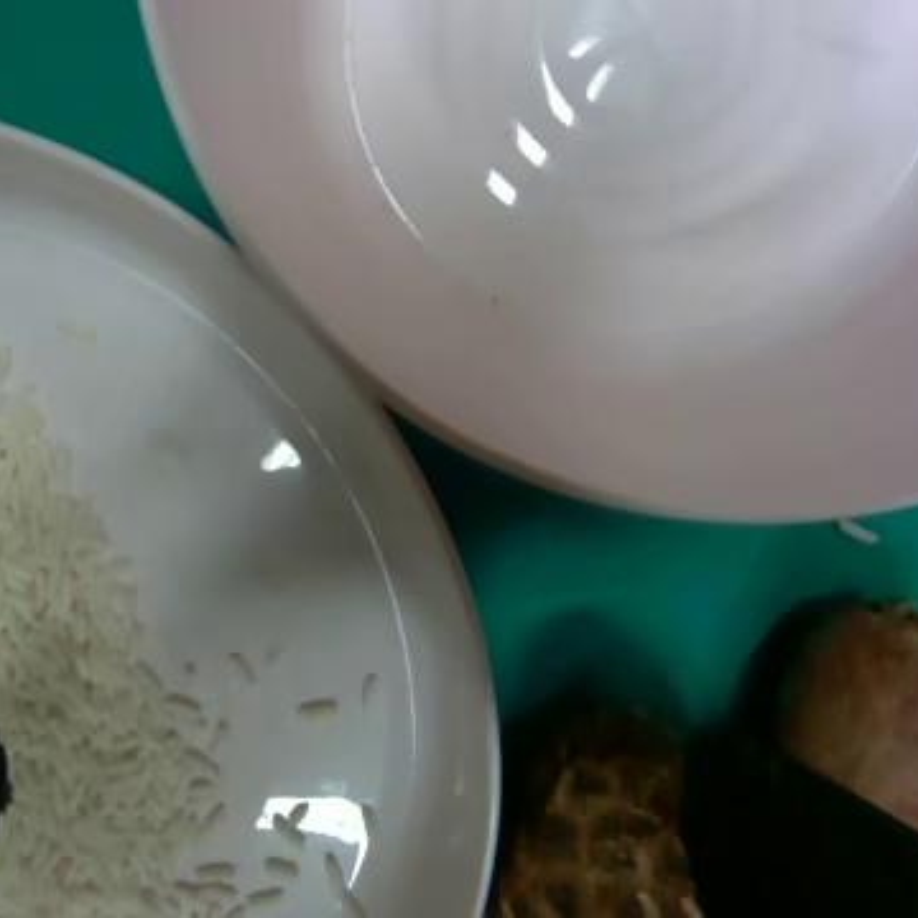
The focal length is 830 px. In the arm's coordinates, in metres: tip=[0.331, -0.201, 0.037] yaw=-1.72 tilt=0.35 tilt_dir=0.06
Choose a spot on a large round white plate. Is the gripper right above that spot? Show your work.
Large round white plate: pixel (248, 480)
Where the gripper would land: (354, 648)
Gap right in the image: about -0.017 m
Gap up in the image: about 0.027 m
Image right, in the arm's axes = (cos(yaw), sin(yaw)) = (cos(-1.72), sin(-1.72)) = (-0.149, -0.989)
Image up, in the arm's axes = (-sin(yaw), cos(yaw)) = (0.989, -0.149)
Move = gap right * image right + gap up * image up = -0.017 * (-0.149, -0.989) + 0.027 * (0.989, -0.149) = (0.029, 0.013) m
Goal = tip + move = (0.331, -0.201) + (0.029, 0.013) = (0.360, -0.188) m
Distance to move = sqrt(0.029^2 + 0.013^2) = 0.032 m
Lined up (within 0.02 m)? 0.032 >= 0.02, so no
